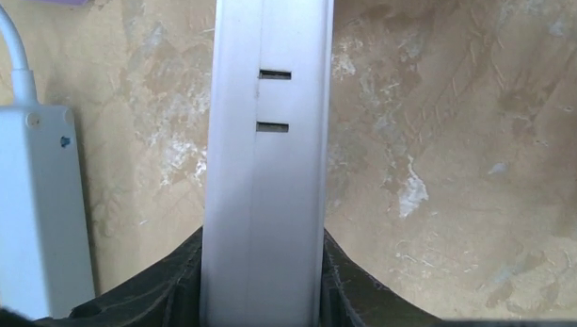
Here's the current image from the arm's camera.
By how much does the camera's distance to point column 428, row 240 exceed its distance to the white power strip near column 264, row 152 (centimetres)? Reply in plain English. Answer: 12.8 centimetres behind.
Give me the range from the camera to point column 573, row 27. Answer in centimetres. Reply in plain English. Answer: Depth: 20.2 centimetres.
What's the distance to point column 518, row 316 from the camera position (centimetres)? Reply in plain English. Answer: That's 23.0 centimetres.
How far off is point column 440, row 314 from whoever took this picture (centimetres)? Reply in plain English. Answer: Depth: 23.5 centimetres.
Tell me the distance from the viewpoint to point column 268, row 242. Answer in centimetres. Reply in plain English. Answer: I'd estimate 9.9 centimetres.
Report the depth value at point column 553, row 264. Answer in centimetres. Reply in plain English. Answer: Approximately 22.3 centimetres.
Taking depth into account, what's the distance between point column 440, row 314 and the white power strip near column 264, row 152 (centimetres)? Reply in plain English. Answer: It comes to 18.7 centimetres.
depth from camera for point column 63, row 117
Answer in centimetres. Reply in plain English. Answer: Maybe 20.9 centimetres.
